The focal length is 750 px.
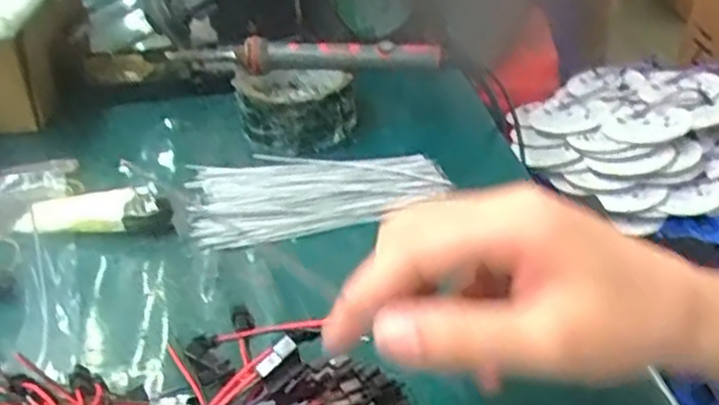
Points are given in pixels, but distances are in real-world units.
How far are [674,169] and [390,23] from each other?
445 millimetres

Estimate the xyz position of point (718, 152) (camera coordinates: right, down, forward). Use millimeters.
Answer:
(508, -71, 1066)

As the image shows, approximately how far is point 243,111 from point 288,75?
0.055 metres

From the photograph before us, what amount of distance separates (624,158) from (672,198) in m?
0.083

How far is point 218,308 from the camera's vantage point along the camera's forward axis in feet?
1.271

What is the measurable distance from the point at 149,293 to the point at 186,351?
0.055m

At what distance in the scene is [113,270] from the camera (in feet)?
1.372

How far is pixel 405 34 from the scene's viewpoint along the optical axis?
97.5cm

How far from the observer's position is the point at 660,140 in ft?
3.399

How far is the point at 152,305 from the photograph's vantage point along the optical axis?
15.16 inches

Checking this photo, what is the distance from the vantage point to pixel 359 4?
819 mm

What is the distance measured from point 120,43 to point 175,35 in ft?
0.155

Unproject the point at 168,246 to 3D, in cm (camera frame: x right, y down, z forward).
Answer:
(-11.0, 2.5, 43.5)

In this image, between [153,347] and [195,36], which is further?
[195,36]

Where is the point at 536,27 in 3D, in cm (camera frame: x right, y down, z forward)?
(30.8, -30.4, 130.7)

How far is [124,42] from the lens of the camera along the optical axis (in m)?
0.614

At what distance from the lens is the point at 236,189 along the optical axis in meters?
0.472

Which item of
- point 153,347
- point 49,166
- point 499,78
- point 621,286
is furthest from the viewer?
point 499,78

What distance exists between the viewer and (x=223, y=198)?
0.466 m

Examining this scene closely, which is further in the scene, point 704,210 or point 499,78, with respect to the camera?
point 499,78

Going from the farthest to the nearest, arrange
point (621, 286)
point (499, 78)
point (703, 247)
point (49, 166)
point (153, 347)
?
point (499, 78) → point (703, 247) → point (49, 166) → point (153, 347) → point (621, 286)

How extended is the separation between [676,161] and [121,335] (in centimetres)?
87.1
